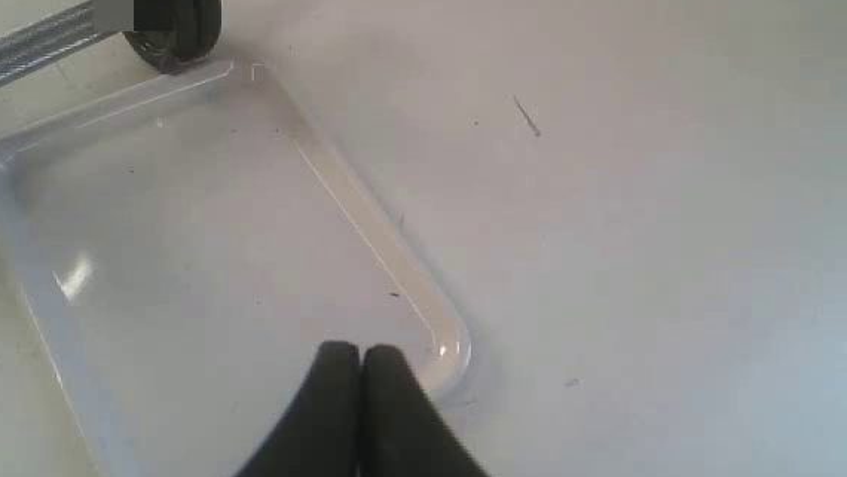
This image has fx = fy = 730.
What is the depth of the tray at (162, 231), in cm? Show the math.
Real size: about 20.3 cm
Edge pixels: (50, 355), (369, 193)
Apparent size = sqrt((369 - 50)^2 + (355 - 193)^2) = 358 px
Depth = focal length * real size / apparent size = 730 * 20.3 / 358 = 41.4 cm
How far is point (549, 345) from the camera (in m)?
0.417
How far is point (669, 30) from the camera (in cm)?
56.6
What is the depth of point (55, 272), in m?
0.421
